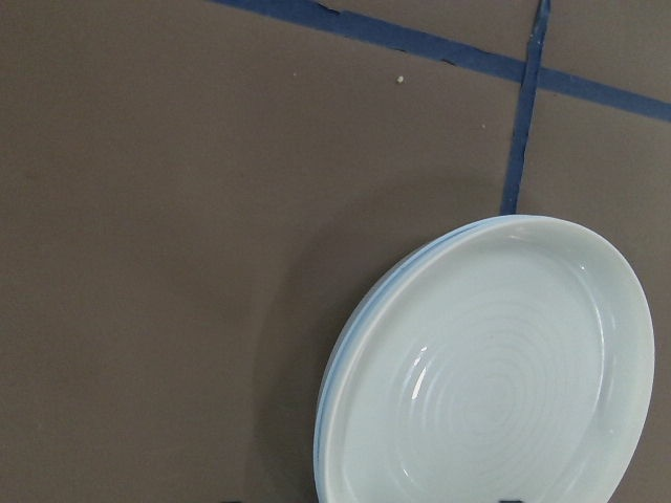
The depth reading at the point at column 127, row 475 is 18.9 cm.
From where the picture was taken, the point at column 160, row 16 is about 16.7 cm away.
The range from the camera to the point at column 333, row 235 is 20.4 cm.
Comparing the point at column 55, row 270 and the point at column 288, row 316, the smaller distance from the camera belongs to the point at column 55, row 270.
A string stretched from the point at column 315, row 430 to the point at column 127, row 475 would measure 7.4 cm.
